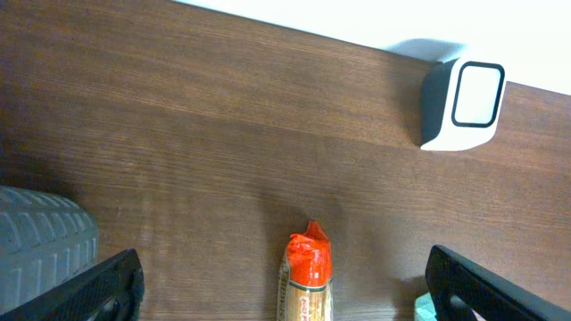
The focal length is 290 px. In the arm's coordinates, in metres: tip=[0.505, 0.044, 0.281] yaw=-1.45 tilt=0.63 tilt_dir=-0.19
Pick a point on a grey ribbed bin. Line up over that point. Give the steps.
Grey ribbed bin: at (48, 228)
Where the gripper would land: (235, 216)
Gap right in the picture: about -0.156 m
Gap up in the picture: about -0.004 m
Picture right, in the arm's axes = (cos(yaw), sin(yaw)) = (cos(-1.45), sin(-1.45)) = (0.121, -0.993)
Picture up, in the arm's axes = (-sin(yaw), cos(yaw)) = (0.993, 0.121)
Move = gap right * picture right + gap up * picture up = -0.156 * (0.121, -0.993) + (-0.004) * (0.993, 0.121) = (-0.023, 0.154) m
Target = tip + move = (0.505, 0.044) + (-0.023, 0.154) = (0.482, 0.198) m
Distance to move = sqrt((-0.023)^2 + 0.154^2) = 0.156 m
Lined up before the move (within 0.02 m)? 0.156 >= 0.02, so no
